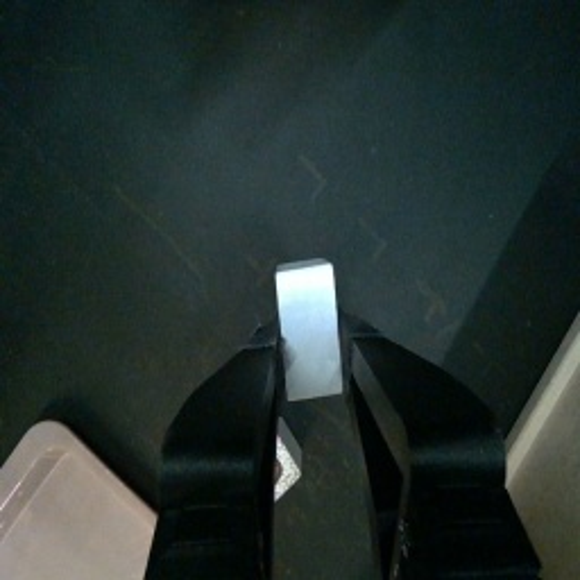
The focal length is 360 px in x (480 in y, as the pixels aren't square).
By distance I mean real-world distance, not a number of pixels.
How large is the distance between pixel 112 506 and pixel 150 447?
0.034 metres

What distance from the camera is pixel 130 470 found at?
199 millimetres

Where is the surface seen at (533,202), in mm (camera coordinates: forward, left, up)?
(192, -132, 35)

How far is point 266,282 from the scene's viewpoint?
0.195m

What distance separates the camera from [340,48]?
0.190 metres

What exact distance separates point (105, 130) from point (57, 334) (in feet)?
0.291

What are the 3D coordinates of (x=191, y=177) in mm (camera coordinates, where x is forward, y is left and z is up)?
(193, 55, 45)

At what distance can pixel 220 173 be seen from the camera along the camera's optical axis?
0.633ft

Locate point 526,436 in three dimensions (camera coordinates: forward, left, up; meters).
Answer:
(0.189, -0.126, -0.060)

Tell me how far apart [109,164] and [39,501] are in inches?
5.83

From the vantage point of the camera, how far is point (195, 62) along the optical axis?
0.627ft

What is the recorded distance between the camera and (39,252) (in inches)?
7.69

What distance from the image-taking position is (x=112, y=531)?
0.199m

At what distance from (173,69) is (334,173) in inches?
3.81

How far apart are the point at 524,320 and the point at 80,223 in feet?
0.815

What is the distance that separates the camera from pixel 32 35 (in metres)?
0.191

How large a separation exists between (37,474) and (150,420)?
66 millimetres

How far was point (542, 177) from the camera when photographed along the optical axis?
0.629 feet
